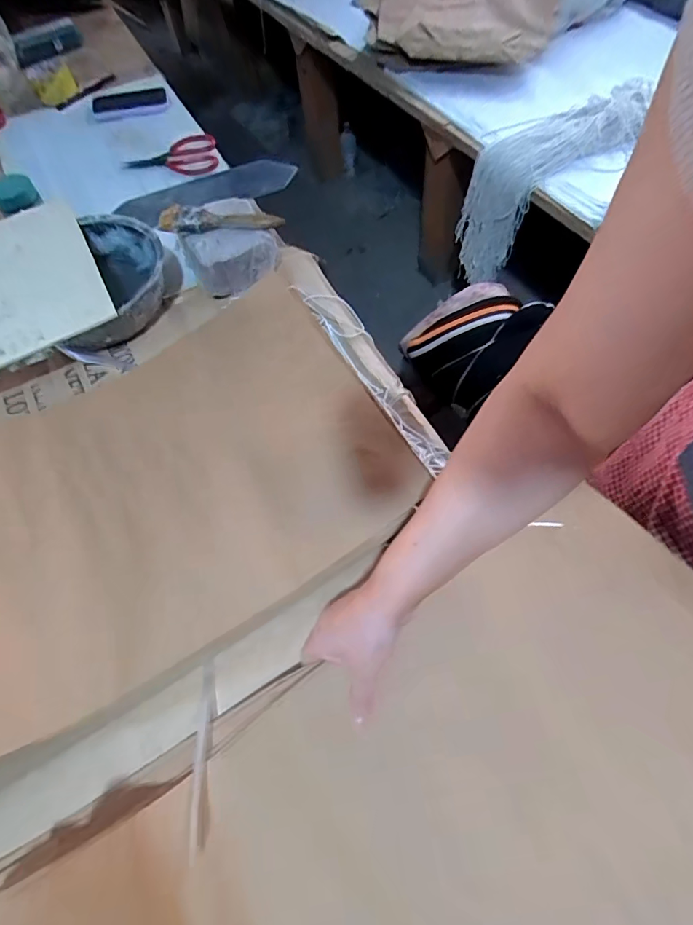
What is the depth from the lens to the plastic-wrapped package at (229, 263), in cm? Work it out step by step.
Opposite edges: (181, 249), (279, 249)
Actual size across the line of sight ≈ 14.6 cm
Size in the image = 279 - 181 = 98 px
Focal length ≈ 470 px
Depth = focal length × actual size / size in the image = 470 × 14.6 / 98 = 70.0 cm
